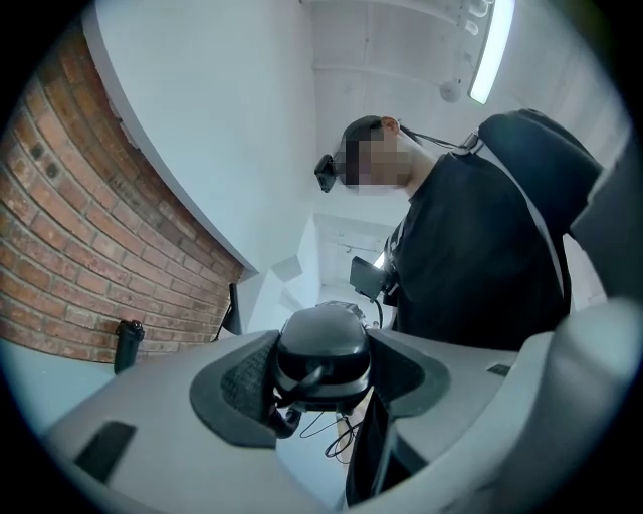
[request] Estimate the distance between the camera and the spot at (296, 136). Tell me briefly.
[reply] About 41.6 inches.
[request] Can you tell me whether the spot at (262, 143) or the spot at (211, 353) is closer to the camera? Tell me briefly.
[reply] Pretty sure it's the spot at (211, 353).
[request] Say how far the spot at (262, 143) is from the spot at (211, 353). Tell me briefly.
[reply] The distance is about 37.1 inches.
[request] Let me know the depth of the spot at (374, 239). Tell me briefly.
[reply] Maybe 133.2 inches.
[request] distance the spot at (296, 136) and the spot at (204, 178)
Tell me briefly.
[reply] I'd say 38.4 inches.
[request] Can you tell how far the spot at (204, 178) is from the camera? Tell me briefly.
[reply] 16.8 inches or so.
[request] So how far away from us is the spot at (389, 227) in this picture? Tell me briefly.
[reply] I'd estimate 53.2 inches.
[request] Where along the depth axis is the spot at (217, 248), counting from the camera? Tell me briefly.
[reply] I'd estimate 28.6 inches.
